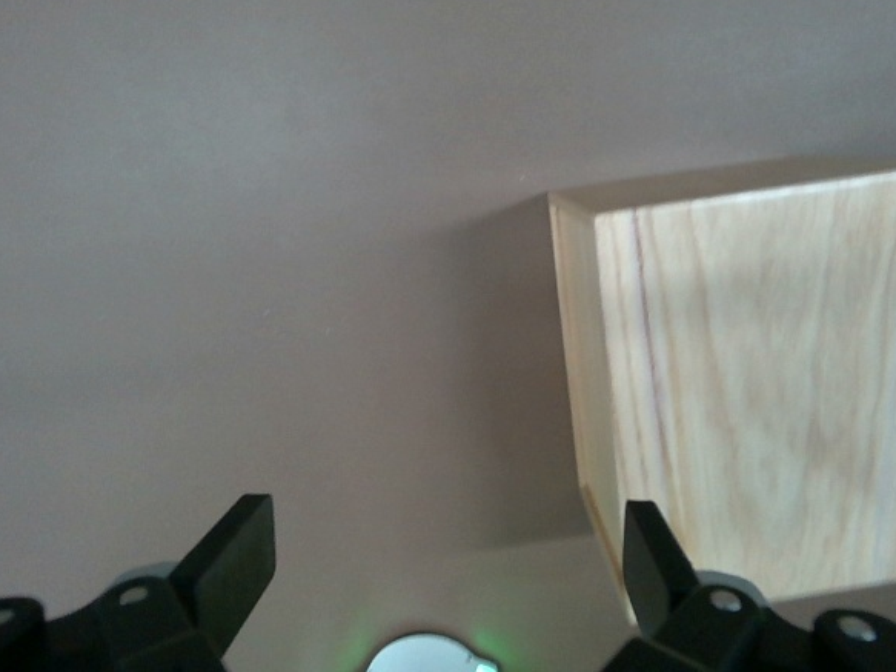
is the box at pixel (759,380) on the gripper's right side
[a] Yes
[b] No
[a] Yes
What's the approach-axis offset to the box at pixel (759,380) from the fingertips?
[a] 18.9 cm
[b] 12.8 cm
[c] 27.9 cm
[c] 27.9 cm
